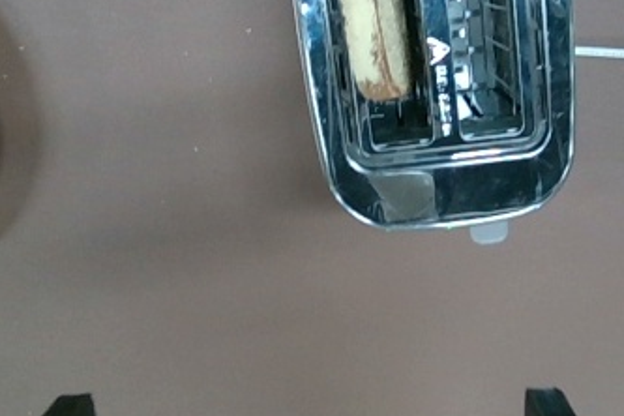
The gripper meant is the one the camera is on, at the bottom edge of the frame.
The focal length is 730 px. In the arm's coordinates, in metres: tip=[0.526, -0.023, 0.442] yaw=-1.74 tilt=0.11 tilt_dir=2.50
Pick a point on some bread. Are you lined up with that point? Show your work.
Bread: pixel (377, 0)
Going straight down, the gripper lands at: (360, 143)
Error right in the picture ~ 0.009 m
Error up in the picture ~ 0.083 m
Picture right, in the arm's axes = (cos(yaw), sin(yaw)) = (cos(-1.74), sin(-1.74)) = (-0.168, -0.986)
Picture up, in the arm's axes = (-sin(yaw), cos(yaw)) = (0.986, -0.168)
Move = error right * picture right + error up * picture up = 0.009 * (-0.168, -0.986) + 0.083 * (0.986, -0.168) = (0.080, -0.023) m
Goal = tip + move = (0.526, -0.023) + (0.080, -0.023) = (0.606, -0.046) m
Length of the move = sqrt(0.080**2 + (-0.023)**2) = 0.083 m
Lined up (within 0.02 m)? 0.083 >= 0.02, so no
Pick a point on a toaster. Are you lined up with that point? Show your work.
Toaster: pixel (431, 6)
Going straight down, the gripper lands at: (360, 143)
Error right in the picture ~ 0.040 m
Error up in the picture ~ 0.079 m
Picture right, in the arm's axes = (cos(yaw), sin(yaw)) = (cos(-1.74), sin(-1.74)) = (-0.168, -0.986)
Picture up, in the arm's axes = (-sin(yaw), cos(yaw)) = (0.986, -0.168)
Move = error right * picture right + error up * picture up = 0.040 * (-0.168, -0.986) + 0.079 * (0.986, -0.168) = (0.071, -0.053) m
Goal = tip + move = (0.526, -0.023) + (0.071, -0.053) = (0.597, -0.076) m
Length of the move = sqrt(0.071**2 + (-0.053)**2) = 0.089 m
Lined up (within 0.02 m)? 0.089 >= 0.02, so no
